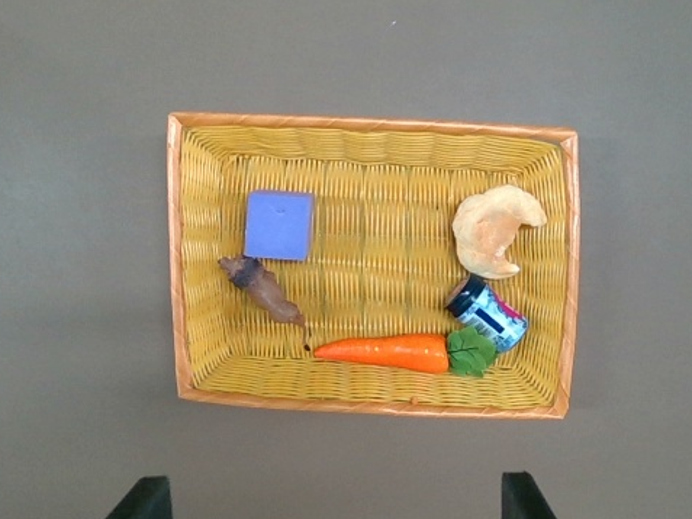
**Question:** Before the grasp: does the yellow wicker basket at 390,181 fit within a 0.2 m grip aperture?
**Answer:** No

